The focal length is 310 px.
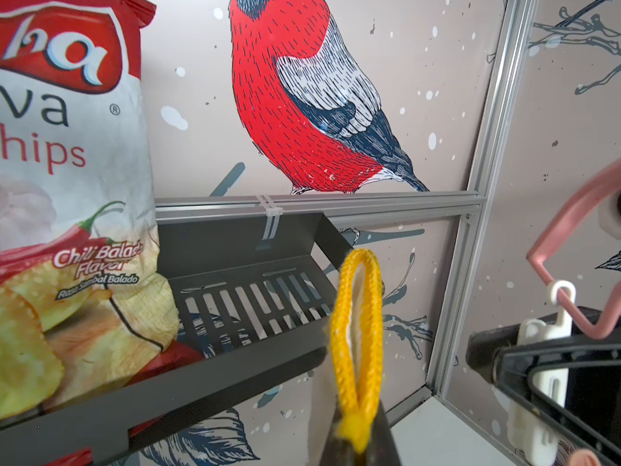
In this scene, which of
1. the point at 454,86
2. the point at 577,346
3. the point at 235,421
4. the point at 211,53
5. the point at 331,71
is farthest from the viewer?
the point at 454,86

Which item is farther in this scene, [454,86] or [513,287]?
[513,287]

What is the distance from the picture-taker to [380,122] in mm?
439

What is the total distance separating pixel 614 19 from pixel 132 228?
649 millimetres

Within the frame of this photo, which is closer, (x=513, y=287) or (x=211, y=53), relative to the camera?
(x=211, y=53)

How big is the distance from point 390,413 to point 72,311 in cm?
61.8

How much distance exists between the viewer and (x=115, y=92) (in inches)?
7.39

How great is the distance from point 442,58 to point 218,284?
1.460 feet

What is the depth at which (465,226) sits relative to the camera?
1.964 feet

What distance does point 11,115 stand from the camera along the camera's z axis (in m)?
0.15

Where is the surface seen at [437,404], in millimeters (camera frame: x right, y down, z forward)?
(271, 342, 625)

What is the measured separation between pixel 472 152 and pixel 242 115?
17.93 inches

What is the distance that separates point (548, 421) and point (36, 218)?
0.24 m

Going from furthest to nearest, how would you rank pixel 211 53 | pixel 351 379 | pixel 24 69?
pixel 211 53, pixel 24 69, pixel 351 379

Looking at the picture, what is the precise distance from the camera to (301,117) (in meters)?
0.37

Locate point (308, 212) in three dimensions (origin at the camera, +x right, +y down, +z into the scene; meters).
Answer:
(0.000, -0.020, 0.329)

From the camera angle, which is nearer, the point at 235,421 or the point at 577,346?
the point at 577,346

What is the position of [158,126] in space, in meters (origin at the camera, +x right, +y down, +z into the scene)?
(-0.134, -0.090, 0.303)

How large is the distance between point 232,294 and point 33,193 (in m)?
0.16

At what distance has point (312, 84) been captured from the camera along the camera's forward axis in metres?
0.37

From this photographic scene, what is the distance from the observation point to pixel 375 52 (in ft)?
1.31

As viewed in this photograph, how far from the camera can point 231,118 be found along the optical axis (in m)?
0.34

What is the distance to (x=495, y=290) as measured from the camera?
0.58 meters
